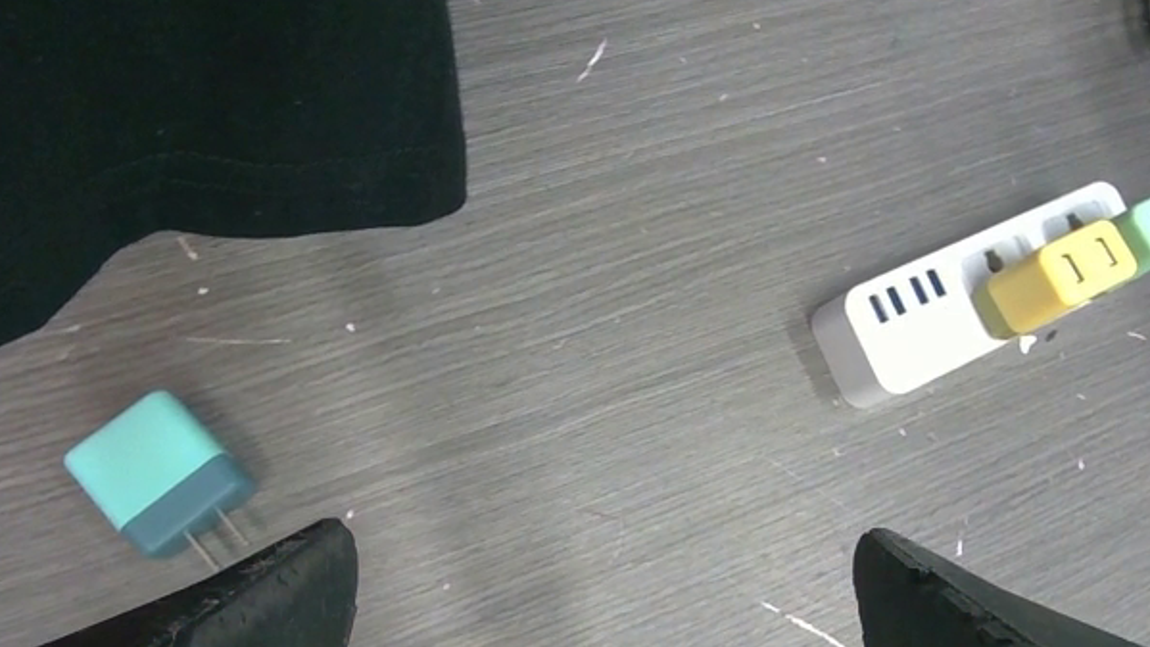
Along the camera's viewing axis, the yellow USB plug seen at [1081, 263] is 31.2 cm out.
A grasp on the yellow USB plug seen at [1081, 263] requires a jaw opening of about 2.5 cm.
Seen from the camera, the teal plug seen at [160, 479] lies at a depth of 27.7 cm.
